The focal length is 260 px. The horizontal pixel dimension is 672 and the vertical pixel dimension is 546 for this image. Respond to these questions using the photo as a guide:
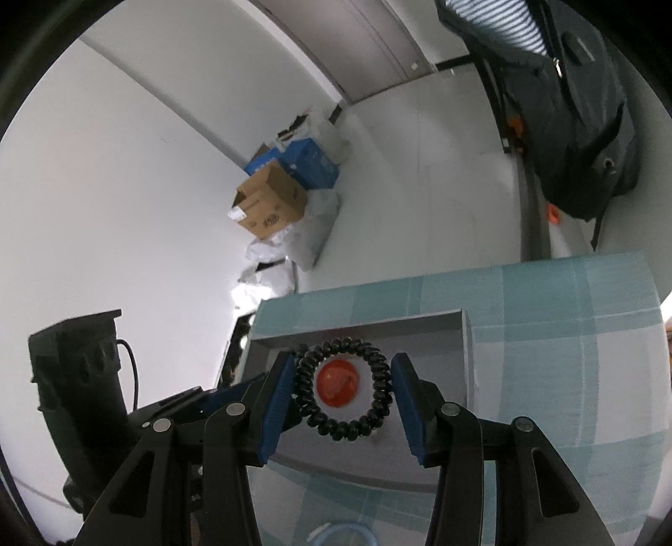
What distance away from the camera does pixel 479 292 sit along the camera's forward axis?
184mm

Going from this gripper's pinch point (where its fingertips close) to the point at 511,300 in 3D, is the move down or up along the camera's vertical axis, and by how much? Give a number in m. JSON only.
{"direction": "up", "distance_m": 0.030}

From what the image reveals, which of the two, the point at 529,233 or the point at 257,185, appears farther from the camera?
the point at 257,185

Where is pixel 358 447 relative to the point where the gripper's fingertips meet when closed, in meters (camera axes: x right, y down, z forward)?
(0.011, 0.085, 0.047)

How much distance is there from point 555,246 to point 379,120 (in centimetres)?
141.5

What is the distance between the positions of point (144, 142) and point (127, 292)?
0.627m

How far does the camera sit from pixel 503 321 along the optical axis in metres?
0.163

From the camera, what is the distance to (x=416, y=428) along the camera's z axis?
0.071 meters

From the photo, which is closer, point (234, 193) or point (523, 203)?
point (523, 203)

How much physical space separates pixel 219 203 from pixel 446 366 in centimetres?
115.4

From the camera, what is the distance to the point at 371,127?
143.1 cm

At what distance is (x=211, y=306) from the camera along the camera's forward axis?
99.1 centimetres

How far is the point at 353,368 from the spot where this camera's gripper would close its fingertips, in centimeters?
9.0

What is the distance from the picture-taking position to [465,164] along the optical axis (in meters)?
0.827

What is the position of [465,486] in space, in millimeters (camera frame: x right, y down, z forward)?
(29, 45, 42)

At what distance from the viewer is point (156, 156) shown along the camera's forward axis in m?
0.766

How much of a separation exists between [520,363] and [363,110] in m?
2.140

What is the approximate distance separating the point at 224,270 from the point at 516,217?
1.120m

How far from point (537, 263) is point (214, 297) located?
1.094 meters

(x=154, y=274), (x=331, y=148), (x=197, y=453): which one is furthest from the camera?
(x=331, y=148)

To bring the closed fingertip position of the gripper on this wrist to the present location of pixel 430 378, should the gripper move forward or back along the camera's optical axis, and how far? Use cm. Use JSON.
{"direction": "forward", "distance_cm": 4.4}

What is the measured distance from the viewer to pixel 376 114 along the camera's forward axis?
151.0 centimetres

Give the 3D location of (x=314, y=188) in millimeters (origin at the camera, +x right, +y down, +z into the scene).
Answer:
(-131, -492, 1163)

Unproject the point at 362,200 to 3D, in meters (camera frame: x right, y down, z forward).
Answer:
(0.088, -0.395, 1.070)

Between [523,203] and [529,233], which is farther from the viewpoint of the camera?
[523,203]

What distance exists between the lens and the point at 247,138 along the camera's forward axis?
3.855ft

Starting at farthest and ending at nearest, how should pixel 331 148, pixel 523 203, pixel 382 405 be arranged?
pixel 331 148 → pixel 523 203 → pixel 382 405
